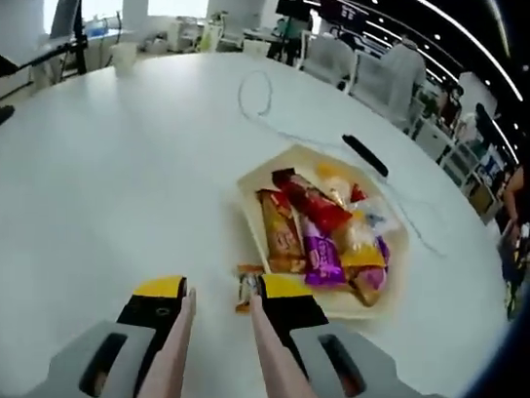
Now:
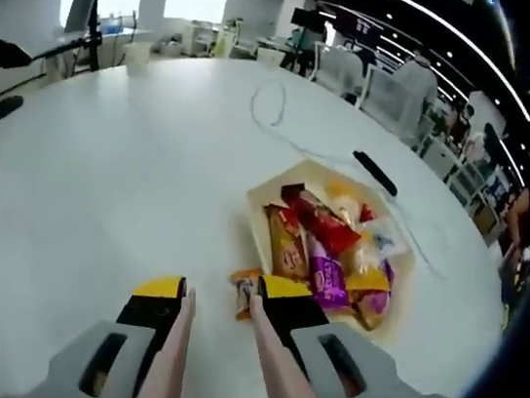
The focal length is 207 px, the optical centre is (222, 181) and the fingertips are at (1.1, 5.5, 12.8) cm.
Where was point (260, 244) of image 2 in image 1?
[255, 231]
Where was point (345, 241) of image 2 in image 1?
[337, 220]
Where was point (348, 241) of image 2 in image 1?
[340, 220]
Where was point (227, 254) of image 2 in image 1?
[222, 241]
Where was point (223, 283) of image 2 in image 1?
[221, 270]
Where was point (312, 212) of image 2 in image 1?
[303, 194]
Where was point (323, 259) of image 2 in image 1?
[317, 239]
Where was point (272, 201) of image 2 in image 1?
[263, 186]
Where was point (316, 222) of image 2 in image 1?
[307, 204]
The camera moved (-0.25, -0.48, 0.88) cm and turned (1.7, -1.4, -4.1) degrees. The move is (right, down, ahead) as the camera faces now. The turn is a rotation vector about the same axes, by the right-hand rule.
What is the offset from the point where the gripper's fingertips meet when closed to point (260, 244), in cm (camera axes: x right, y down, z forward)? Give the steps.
Same point in image 1: (255, 231)
Lens distortion: small
Without the rotation = (255, 231) rotated by (-1.7, 1.4, 4.1) degrees = (257, 240)
Shift in y = 240 - 244 = -4 px, too small to triangulate
Depth: about 14.9 cm
Right of the camera: about 2.8 cm
Down from the camera: about 4.8 cm
From the fingertips = (right, down, depth) - fingertips = (2.8, 4.8, 14.9) - (1.1, 5.5, 12.8) = (1.7, -0.7, 2.1) cm
If I closed now, would that point be between the fingertips? no
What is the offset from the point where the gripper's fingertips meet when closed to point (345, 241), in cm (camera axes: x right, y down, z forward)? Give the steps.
Same point in image 1: (337, 220)
Lens distortion: too large to triangulate
Depth: about 15.2 cm
Right of the camera: about 10.7 cm
Down from the camera: about 5.3 cm
From the fingertips = (right, down, depth) - fingertips = (10.7, 5.3, 15.2) - (1.1, 5.5, 12.8) = (9.6, -0.2, 2.4) cm
If I closed now, would that point be between the fingertips? no
